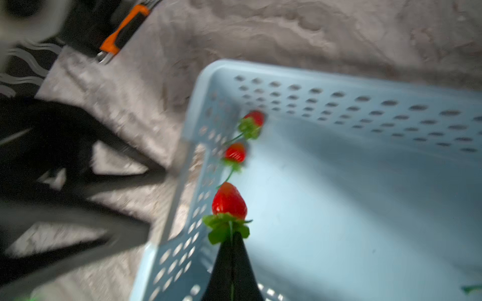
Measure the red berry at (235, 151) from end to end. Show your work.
True size: about 2.2 cm
Edges: (227, 149), (245, 154)
Size in the image = sqrt((245 - 227)^2 + (154 - 149)^2) = 19 px
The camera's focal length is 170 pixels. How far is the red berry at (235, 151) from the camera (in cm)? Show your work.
Distance = focal length * true size / size in the image = 170 * 2.2 / 19 = 19.7 cm
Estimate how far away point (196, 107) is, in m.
0.14
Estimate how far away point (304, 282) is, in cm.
17.0
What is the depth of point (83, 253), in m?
0.08
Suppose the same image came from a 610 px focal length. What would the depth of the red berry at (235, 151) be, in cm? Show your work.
Distance = focal length * true size / size in the image = 610 * 2.2 / 19 = 70.6 cm
